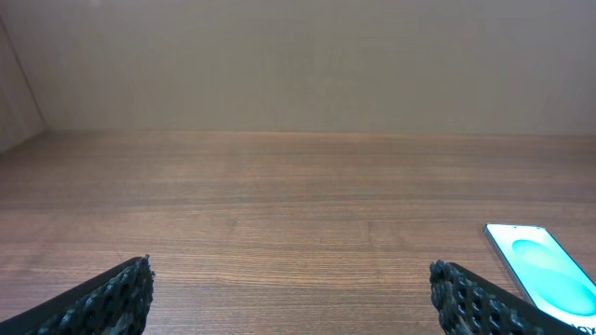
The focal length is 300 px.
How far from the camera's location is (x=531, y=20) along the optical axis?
52.3 cm

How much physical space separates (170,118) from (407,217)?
501mm

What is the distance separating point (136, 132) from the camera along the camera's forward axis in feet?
2.07

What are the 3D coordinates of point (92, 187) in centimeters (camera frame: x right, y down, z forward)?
(-31.1, 2.9, 45.2)

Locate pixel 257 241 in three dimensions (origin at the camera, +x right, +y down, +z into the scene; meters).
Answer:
(-0.048, 0.086, 0.354)

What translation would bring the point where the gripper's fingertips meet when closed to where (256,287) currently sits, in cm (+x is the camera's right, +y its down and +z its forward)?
(-4.1, 8.4, 20.2)

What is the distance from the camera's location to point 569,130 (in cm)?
62.5

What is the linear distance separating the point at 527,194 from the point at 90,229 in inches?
23.53

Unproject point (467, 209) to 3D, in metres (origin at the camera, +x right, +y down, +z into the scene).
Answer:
(0.228, 0.056, 0.407)

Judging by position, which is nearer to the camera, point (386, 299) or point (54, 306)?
point (54, 306)

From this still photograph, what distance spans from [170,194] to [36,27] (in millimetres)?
433

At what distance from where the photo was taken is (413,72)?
0.57 meters

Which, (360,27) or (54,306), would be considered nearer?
(54,306)

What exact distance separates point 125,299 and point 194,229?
304 mm

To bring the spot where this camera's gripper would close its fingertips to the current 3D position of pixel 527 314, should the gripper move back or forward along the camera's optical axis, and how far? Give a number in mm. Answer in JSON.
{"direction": "back", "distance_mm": 31}

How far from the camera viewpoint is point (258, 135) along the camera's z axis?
0.62 m

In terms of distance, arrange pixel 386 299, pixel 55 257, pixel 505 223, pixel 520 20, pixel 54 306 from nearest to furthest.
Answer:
pixel 54 306
pixel 386 299
pixel 55 257
pixel 505 223
pixel 520 20

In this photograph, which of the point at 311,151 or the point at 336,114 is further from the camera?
the point at 336,114

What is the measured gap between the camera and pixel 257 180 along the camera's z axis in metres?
0.47

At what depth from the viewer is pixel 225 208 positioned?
407mm

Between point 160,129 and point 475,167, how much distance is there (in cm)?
61.4

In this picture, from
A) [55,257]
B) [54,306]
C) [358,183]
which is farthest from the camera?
[358,183]

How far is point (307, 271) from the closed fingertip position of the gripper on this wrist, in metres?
0.23

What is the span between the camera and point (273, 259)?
0.33m

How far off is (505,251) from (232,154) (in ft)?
1.40

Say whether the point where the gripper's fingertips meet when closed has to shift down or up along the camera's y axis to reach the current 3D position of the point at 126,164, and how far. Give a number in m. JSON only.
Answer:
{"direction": "up", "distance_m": 0.041}

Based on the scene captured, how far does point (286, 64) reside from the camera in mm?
569
